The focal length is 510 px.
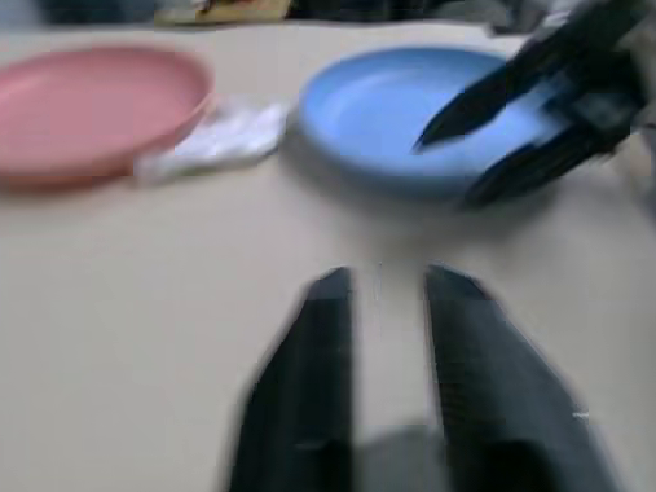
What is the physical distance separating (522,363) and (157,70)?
1.431 feet

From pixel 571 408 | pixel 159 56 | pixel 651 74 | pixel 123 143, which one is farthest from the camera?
pixel 159 56

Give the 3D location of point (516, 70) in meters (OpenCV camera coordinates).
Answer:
(0.098, -0.091, 0.262)

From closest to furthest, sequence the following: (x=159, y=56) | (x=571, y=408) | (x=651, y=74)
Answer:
(x=571, y=408) < (x=651, y=74) < (x=159, y=56)

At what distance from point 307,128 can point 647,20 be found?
0.194 m

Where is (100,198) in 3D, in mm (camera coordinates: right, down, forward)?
(-139, -29, 315)

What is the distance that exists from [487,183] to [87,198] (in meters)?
0.236

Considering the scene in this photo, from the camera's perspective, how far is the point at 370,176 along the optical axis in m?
0.313

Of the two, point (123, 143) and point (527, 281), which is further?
point (123, 143)

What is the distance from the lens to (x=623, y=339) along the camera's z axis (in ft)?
0.728

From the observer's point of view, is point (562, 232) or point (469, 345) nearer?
point (469, 345)

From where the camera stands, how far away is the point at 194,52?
18.91 inches

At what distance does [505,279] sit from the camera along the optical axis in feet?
0.819

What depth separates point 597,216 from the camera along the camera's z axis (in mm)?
284

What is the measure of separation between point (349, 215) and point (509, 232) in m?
0.088

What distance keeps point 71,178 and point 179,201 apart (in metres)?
0.078

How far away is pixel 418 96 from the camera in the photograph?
15.75 inches

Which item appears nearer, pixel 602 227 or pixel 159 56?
pixel 602 227

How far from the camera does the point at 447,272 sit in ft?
0.306

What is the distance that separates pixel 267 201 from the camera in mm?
308

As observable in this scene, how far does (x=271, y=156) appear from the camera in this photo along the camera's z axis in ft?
1.134

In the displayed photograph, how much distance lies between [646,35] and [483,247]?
0.125 meters

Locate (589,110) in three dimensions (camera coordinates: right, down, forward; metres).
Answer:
(0.129, -0.067, 0.247)
